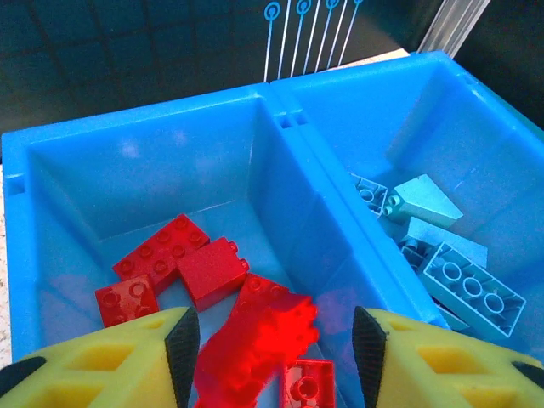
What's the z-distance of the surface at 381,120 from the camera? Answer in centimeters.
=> About 27.1 centimeters.
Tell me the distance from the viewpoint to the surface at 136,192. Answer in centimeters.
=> About 22.8 centimeters.
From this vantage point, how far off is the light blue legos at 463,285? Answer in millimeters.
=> About 223 millimeters.
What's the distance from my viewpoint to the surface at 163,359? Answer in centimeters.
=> About 6.7 centimeters.
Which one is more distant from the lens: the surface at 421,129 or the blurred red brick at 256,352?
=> The surface at 421,129.
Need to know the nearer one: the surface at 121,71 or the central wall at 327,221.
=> The central wall at 327,221.
